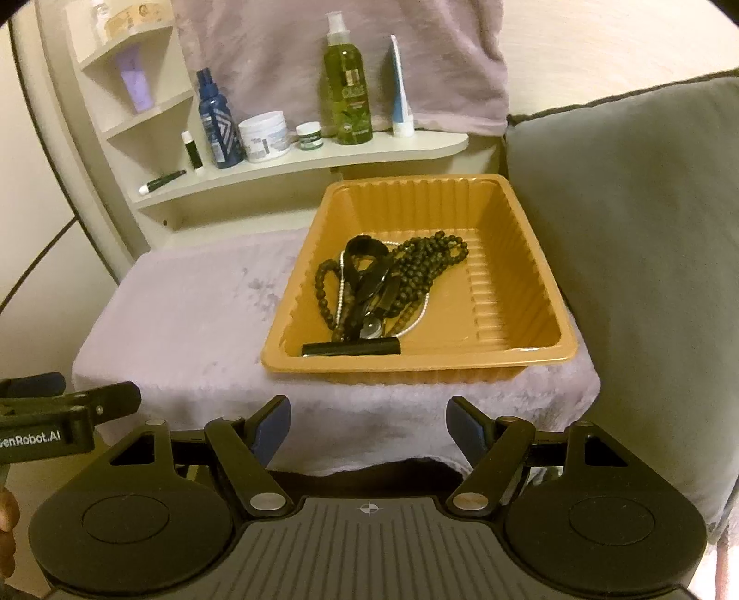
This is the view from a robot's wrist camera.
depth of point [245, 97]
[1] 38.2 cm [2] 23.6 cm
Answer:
[1]
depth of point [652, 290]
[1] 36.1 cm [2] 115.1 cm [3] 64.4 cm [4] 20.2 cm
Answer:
[4]
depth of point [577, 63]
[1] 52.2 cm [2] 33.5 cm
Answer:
[2]
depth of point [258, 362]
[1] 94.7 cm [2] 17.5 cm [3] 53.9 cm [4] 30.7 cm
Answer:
[4]
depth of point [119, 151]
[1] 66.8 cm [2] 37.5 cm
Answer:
[2]
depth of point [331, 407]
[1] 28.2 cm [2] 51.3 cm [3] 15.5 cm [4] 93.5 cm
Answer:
[1]
